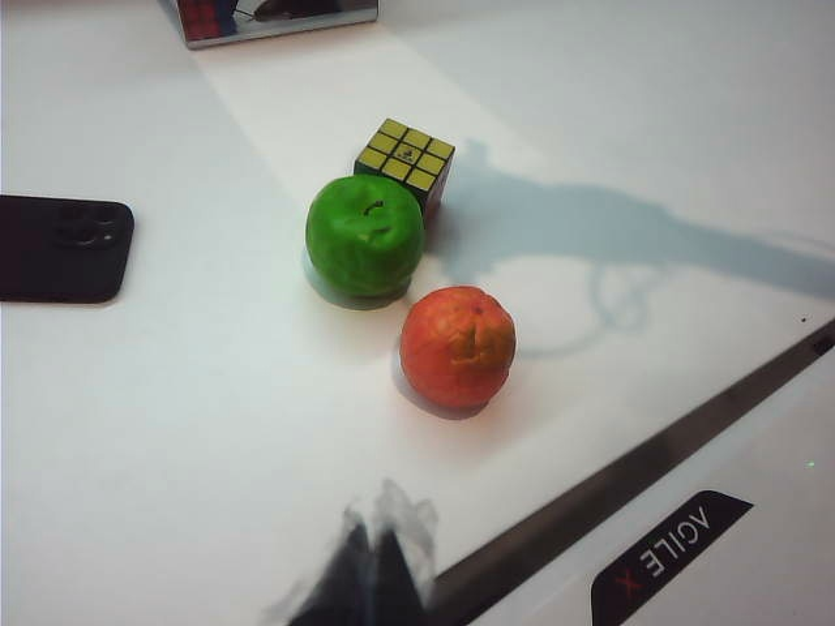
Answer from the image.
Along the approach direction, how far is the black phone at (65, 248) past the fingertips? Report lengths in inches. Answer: 11.4 in
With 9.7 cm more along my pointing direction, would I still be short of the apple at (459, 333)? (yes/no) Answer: yes
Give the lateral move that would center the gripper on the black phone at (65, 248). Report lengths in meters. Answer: 0.228 m to the left
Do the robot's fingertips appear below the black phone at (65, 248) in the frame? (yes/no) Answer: yes
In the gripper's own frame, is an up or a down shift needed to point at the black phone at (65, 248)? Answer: down
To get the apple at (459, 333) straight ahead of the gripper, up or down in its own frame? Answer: down
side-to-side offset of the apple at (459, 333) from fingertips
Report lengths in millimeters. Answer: 25 mm to the right
